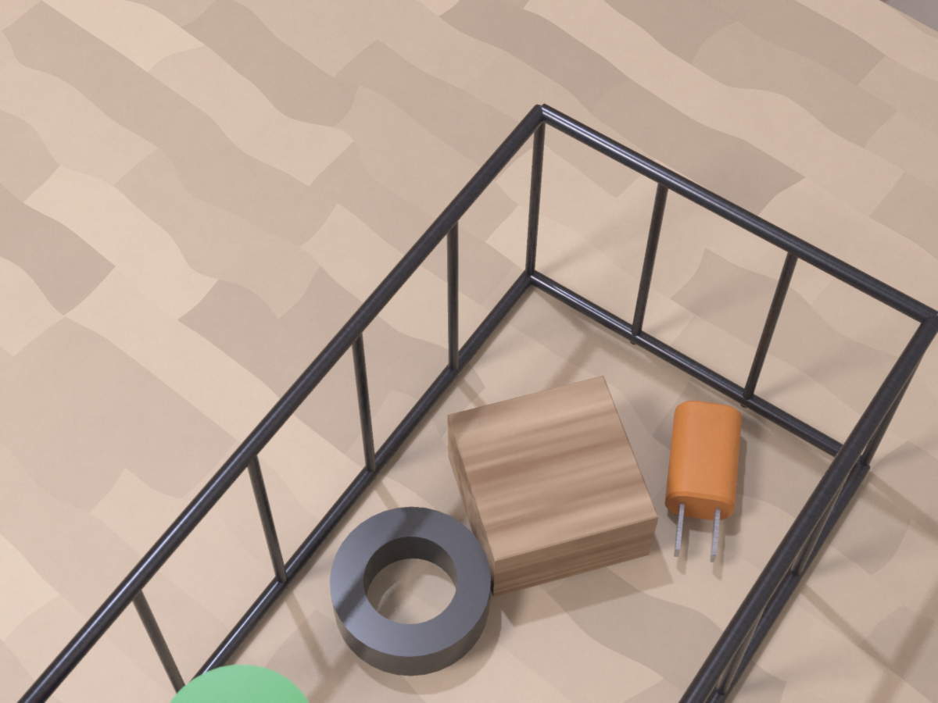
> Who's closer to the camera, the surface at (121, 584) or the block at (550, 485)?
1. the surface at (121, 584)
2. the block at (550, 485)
1. the surface at (121, 584)
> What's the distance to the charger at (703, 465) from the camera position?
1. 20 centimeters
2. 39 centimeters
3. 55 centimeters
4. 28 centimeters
3. 55 centimeters
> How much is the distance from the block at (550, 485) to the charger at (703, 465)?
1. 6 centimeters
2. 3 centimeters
1. 6 centimeters
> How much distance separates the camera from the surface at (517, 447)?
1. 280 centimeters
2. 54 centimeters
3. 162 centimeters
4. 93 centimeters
2. 54 centimeters
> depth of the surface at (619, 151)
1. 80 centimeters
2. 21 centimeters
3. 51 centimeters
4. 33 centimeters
3. 51 centimeters
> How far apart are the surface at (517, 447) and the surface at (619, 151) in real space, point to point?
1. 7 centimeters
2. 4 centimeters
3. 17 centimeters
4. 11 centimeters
4. 11 centimeters
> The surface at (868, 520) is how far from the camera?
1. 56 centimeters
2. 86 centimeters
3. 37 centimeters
1. 56 centimeters
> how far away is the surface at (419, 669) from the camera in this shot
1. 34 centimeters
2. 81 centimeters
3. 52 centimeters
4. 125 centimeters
3. 52 centimeters
